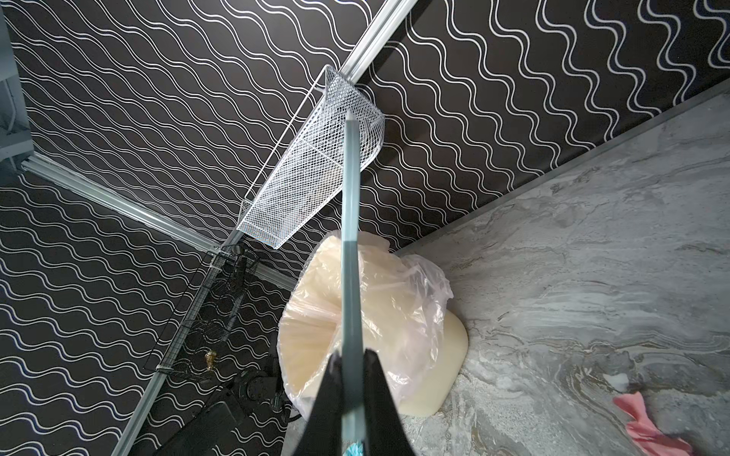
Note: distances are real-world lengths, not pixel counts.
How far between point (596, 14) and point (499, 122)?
0.529ft

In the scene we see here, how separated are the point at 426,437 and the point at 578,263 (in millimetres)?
360

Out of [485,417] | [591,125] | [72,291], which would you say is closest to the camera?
[485,417]

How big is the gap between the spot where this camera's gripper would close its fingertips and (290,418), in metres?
0.874

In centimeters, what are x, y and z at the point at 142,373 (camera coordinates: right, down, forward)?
(-55.7, 37.8, 67.8)

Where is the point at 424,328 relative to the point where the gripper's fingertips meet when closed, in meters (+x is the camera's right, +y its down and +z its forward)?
(0.091, 0.074, 0.224)

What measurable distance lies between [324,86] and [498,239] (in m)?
0.429

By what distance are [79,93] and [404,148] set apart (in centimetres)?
73.1

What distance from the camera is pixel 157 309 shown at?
29.76 inches

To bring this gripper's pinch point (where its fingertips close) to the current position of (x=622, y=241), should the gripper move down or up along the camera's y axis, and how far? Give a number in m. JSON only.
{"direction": "up", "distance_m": 0.026}

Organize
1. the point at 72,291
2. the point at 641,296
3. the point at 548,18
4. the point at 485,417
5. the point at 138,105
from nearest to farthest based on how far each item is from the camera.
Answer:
the point at 641,296, the point at 548,18, the point at 485,417, the point at 138,105, the point at 72,291

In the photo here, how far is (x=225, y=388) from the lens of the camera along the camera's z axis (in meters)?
0.495

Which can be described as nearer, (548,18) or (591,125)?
(548,18)

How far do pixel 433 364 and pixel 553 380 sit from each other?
0.174 m

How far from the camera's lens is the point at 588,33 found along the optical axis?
0.350 meters

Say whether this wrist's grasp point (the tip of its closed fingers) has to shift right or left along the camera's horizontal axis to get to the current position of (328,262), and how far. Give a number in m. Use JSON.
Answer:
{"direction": "left", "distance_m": 0.045}

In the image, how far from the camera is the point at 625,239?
34.7cm

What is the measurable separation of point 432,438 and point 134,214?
982mm

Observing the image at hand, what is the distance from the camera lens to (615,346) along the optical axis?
1.012ft

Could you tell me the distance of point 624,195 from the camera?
371mm

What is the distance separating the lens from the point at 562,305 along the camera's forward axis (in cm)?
37.0

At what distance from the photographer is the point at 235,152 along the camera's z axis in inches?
24.36

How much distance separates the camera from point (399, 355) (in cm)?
30.8

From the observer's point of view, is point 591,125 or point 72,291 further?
point 72,291

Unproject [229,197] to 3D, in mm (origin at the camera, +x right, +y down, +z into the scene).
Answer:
(-356, -66, 744)

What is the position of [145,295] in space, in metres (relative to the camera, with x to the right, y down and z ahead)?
(-0.606, 0.204, 0.752)
